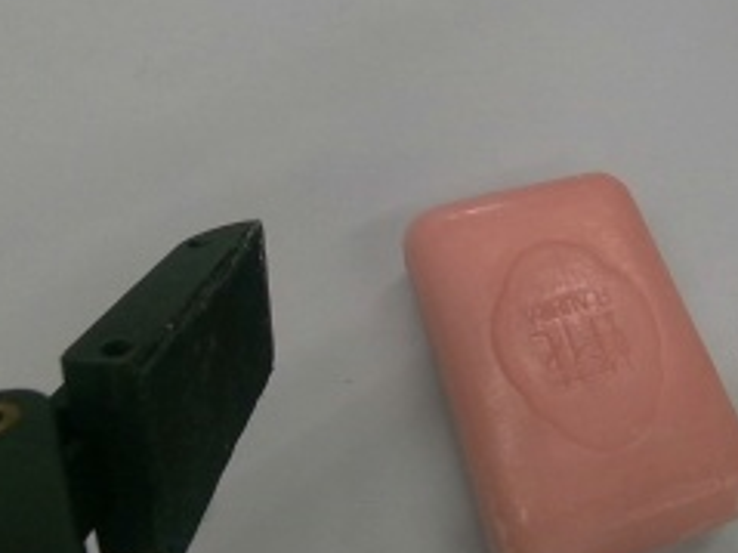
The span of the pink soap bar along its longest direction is 0.074 meters.
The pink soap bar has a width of 0.050 meters.
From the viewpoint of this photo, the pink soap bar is 0.123 meters away.
